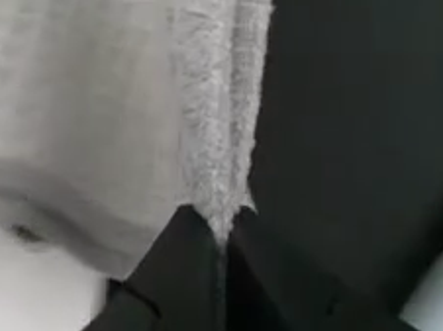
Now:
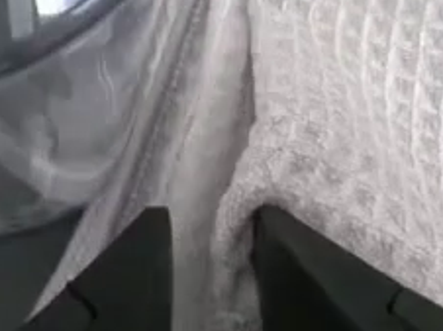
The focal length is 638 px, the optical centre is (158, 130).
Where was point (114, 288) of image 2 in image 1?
on the gripper
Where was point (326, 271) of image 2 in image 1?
on the gripper
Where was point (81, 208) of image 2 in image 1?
out of view
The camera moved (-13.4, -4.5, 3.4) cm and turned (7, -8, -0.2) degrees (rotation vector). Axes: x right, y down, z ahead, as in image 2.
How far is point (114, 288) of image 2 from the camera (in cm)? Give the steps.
Same point in image 1: it moves with the camera, so can't triangulate
Depth ≈ 7.4 cm
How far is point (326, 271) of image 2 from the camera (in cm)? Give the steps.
Same point in image 1: it moves with the camera, so can't triangulate
Depth ≈ 8.0 cm
